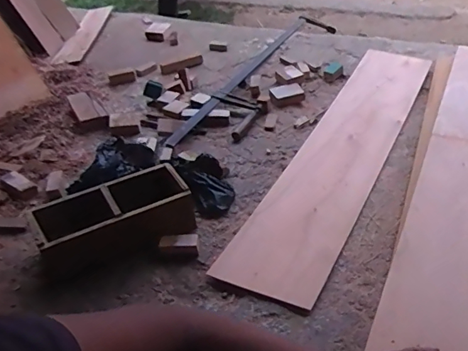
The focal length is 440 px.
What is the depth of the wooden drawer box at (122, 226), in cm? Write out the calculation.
Opposite edges: (36, 245), (191, 193)
Real size ≈ 33.7 cm
Size in pixels = √((191 - 36)² + (245 - 193)²) = 163 px
Depth = focal length × real size / size in pixels = 440 × 33.7 / 163 = 91.0 cm
